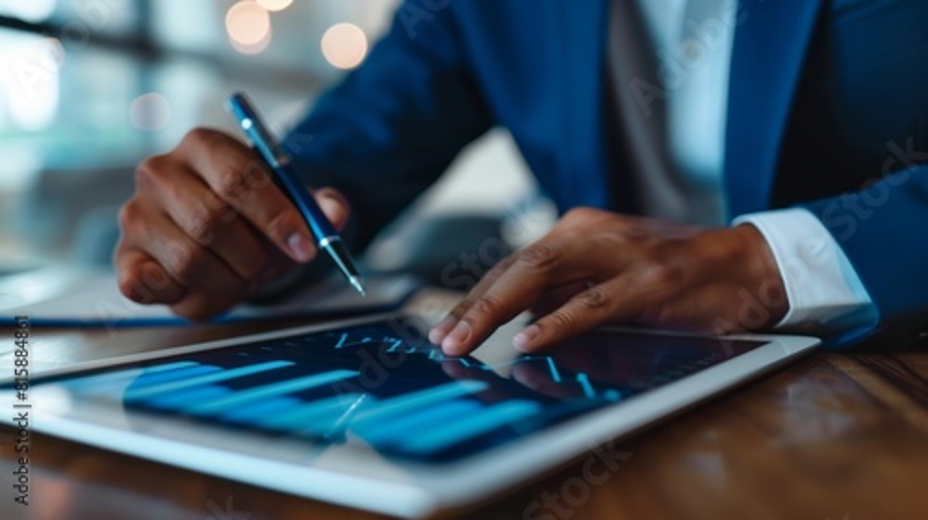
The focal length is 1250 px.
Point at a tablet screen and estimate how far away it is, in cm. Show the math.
Pixel: (398, 385)
Edge pixels: (47, 379), (754, 346)
Size in pixels = √((754 - 47)² + (379 - 346)²) = 708 px
Actual size ≈ 26.3 cm
Distance = focal length · actual size / size in pixels = 1250 · 26.3 / 708 = 46.4 cm
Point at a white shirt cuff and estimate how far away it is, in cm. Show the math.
Pixel: (813, 272)
Edge pixels: (771, 212), (850, 325)
Size in pixels = √((850 - 771)² + (325 - 212)²) = 138 px
Actual size ≈ 6.6 cm
Distance = focal length · actual size / size in pixels = 1250 · 6.6 / 138 = 59.8 cm
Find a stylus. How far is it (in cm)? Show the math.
Pixel: (294, 188)
Edge pixels: (232, 95), (366, 294)
Size in pixels = √((366 - 232)² + (294 - 95)²) = 240 px
Actual size ≈ 12.5 cm
Distance = focal length · actual size / size in pixels = 1250 · 12.5 / 240 = 65.1 cm
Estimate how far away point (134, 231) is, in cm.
68.4
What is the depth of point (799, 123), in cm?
74.6
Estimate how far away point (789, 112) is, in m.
0.72
